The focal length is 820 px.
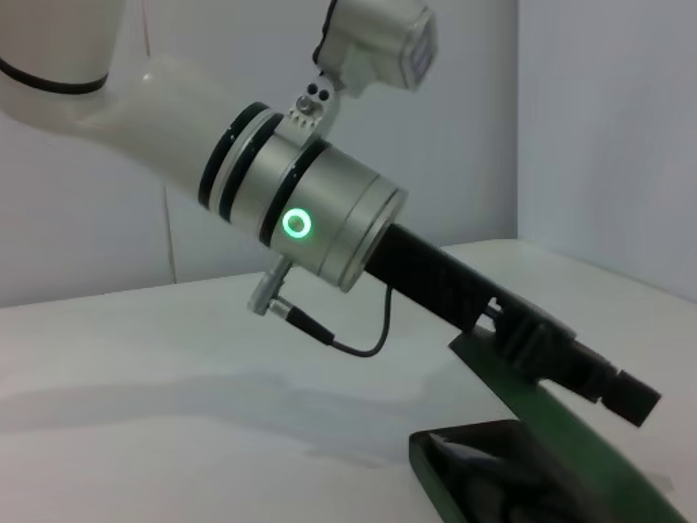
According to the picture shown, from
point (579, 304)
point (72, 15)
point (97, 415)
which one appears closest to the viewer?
point (72, 15)

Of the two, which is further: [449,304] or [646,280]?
[646,280]

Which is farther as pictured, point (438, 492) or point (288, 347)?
point (288, 347)

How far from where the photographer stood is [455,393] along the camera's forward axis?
53.2cm

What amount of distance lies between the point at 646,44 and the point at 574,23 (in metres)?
0.091

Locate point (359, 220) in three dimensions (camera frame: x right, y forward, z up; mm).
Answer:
(5, 368, 18)

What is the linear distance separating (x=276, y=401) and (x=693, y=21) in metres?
0.403

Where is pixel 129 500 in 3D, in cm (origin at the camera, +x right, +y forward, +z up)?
(-11.2, 41.8, -12.2)

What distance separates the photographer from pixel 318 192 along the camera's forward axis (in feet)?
1.211

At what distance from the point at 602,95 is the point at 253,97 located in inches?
12.12

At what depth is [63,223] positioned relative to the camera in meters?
0.729

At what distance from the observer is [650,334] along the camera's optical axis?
2.047 feet

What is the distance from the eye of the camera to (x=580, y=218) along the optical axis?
0.774 m

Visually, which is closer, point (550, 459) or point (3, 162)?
point (550, 459)

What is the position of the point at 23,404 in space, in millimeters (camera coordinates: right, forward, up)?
(-208, 526, -92)

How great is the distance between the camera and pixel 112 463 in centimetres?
45.3

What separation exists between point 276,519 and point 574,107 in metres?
0.499

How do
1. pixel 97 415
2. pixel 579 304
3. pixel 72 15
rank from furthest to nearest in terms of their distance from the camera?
pixel 579 304, pixel 97 415, pixel 72 15

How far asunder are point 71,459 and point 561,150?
52.5 centimetres

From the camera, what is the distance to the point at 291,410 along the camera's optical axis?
0.511 m

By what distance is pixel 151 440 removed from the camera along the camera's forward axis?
1.563 ft

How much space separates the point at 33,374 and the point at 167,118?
0.285 metres

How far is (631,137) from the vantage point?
2.264 ft
